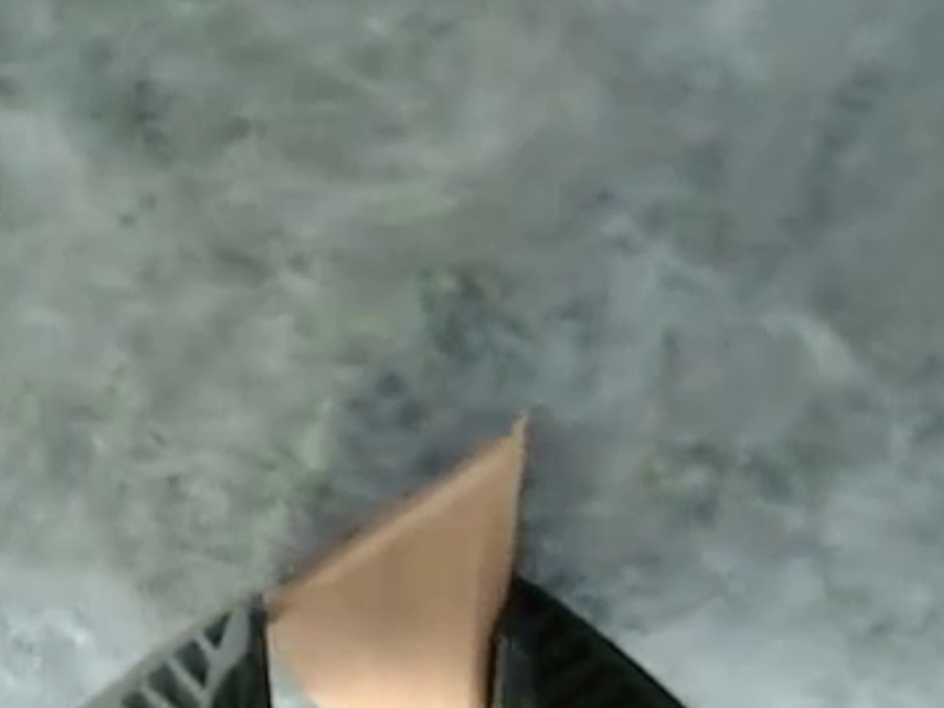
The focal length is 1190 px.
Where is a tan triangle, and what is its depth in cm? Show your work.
Location: (412, 640)
Opposite edges: (269, 617), (490, 644)
Span in the image = √((490 − 269)² + (644 − 617)²) = 223 px
Real span ≈ 2.2 cm
Distance = focal length × real span ÷ span in the image = 1190 × 2.2 ÷ 223 = 11.7 cm
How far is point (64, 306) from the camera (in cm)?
11.4
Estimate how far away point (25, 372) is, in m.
0.12
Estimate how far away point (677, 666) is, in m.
0.12
